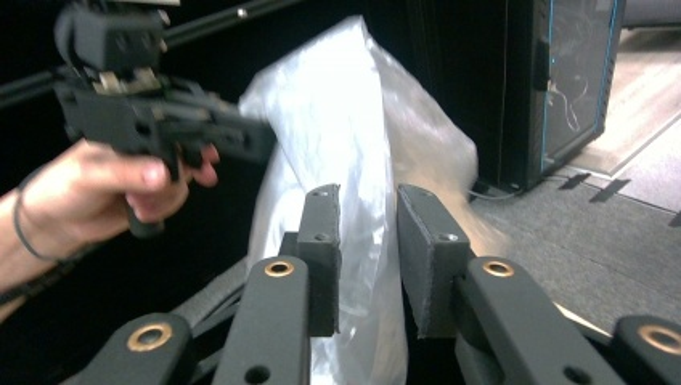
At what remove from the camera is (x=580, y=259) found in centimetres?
127.2

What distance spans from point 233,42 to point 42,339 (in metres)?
1.115

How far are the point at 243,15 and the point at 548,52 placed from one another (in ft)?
3.497

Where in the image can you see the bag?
(346,161)

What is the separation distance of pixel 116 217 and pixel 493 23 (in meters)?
1.303

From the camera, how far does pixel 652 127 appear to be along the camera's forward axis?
1.776 metres

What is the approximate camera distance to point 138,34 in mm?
203

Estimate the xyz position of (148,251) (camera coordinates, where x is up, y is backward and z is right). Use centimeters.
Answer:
(-20.1, -121.2, -66.5)

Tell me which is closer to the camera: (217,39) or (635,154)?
(217,39)

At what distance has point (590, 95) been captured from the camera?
63.42 inches

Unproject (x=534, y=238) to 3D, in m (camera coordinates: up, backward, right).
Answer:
(-0.181, -1.405, 0.792)

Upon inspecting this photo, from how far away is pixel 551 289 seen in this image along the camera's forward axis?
3.953 ft

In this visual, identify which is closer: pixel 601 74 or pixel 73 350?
pixel 73 350

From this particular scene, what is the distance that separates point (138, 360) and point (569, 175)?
1.955m

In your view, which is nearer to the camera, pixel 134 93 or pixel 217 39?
pixel 134 93

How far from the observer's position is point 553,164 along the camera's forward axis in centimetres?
164.3

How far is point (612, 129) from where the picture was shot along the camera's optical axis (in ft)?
6.084

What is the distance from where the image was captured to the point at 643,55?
244.2cm
